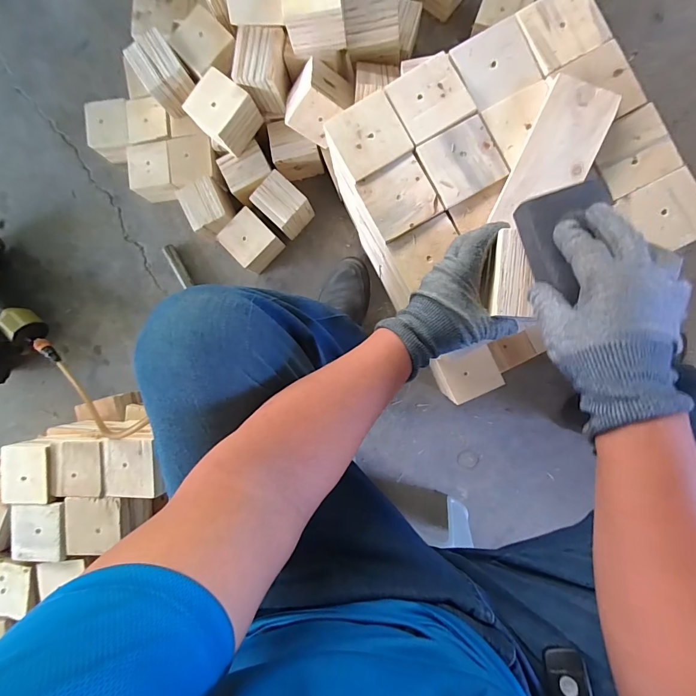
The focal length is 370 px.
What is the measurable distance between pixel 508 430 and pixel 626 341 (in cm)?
56.2

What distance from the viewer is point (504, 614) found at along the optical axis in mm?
377

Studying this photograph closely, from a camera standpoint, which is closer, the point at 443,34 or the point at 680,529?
the point at 680,529

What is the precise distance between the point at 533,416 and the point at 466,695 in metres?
0.629

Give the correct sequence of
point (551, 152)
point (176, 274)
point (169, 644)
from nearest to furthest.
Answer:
point (169, 644) → point (551, 152) → point (176, 274)

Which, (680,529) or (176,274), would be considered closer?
(680,529)

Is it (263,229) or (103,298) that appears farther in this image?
(103,298)

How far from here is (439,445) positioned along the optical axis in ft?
2.589

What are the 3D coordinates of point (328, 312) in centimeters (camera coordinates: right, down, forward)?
(-3.3, -6.0, 61.3)

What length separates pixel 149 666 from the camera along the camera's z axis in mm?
159

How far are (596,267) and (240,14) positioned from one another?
0.718 m

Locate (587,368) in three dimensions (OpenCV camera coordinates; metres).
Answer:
(0.186, 0.016, 0.284)

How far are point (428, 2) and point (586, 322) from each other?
2.807 feet

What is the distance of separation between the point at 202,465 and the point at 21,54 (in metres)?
1.303

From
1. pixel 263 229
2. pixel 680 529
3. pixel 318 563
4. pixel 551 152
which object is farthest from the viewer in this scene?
pixel 263 229

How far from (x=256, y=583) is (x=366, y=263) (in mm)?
650

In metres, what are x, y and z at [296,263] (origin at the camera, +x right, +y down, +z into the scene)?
(-0.115, -0.189, 0.816)

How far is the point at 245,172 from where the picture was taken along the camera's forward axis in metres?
0.734

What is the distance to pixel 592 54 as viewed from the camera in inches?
18.16

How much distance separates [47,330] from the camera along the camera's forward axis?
876 millimetres

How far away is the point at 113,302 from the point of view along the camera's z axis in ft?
2.822

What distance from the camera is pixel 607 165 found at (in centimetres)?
46.8

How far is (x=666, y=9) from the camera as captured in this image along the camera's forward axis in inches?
28.51
